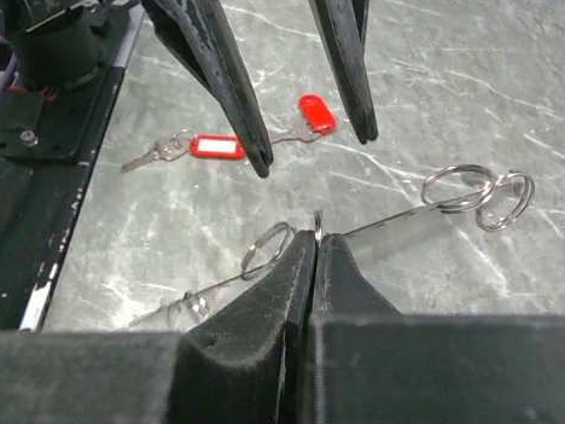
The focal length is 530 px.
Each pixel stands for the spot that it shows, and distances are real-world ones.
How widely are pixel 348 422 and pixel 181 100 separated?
463 millimetres

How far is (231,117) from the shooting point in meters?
0.12

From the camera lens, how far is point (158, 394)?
34 millimetres

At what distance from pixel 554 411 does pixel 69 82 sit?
18.83 inches

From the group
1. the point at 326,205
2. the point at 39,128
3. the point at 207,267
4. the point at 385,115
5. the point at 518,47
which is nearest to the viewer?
the point at 207,267

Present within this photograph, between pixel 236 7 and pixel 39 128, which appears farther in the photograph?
pixel 236 7

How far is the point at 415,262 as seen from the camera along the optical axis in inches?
14.92

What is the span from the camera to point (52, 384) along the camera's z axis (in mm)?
34

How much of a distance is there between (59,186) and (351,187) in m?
0.22

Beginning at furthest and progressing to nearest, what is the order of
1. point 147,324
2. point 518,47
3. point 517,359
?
point 518,47 → point 147,324 → point 517,359

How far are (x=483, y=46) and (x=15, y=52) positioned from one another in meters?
0.43

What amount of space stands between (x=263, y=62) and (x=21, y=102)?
0.21 meters

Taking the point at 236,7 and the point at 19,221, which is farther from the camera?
the point at 236,7

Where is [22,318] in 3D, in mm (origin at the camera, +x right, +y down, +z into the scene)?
(-163, 66, 355)

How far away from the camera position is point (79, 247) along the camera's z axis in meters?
0.39

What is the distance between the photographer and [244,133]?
4.88 inches

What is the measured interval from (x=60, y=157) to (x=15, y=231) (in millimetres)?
65

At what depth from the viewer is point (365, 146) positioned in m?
0.44

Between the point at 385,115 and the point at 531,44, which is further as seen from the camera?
the point at 531,44

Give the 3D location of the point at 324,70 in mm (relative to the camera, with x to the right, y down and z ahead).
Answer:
(41, -136, 497)

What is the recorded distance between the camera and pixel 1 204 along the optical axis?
15.82 inches

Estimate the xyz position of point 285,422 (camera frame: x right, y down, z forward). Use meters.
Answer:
(0.001, 0.024, 0.063)

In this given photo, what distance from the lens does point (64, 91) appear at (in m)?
0.45
